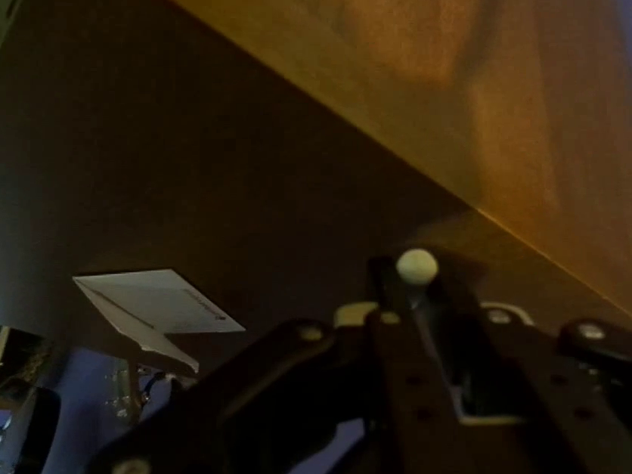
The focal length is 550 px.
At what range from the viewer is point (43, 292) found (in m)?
0.343

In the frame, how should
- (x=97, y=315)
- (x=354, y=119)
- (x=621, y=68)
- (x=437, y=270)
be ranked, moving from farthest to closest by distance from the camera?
(x=621, y=68)
(x=97, y=315)
(x=354, y=119)
(x=437, y=270)

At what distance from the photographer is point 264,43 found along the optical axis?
17.0 centimetres

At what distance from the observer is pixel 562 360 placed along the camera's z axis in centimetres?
10.3

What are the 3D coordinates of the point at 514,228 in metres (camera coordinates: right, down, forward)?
(0.086, -0.004, 0.242)

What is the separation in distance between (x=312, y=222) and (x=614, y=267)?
17.8 centimetres

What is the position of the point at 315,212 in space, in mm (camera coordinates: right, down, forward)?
(0, -11, 236)

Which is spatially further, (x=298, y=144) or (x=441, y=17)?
(x=441, y=17)

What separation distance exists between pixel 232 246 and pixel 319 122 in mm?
101

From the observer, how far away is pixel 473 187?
22.8 centimetres

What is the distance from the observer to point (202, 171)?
0.713 ft

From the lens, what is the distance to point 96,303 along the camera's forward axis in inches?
12.97

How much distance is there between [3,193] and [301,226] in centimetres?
13.2

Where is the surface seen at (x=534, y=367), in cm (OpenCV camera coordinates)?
(4.0, 2.4, 10.1)

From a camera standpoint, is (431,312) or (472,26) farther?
(472,26)

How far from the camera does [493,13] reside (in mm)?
300

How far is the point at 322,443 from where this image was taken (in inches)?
4.85

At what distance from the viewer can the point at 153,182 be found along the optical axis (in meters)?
0.226

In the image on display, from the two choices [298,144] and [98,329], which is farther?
[98,329]

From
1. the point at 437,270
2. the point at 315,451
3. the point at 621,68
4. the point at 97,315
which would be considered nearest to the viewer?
the point at 315,451

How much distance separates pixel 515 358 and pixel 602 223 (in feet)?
0.794

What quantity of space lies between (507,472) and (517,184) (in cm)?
19.3

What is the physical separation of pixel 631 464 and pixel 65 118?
19.2 centimetres
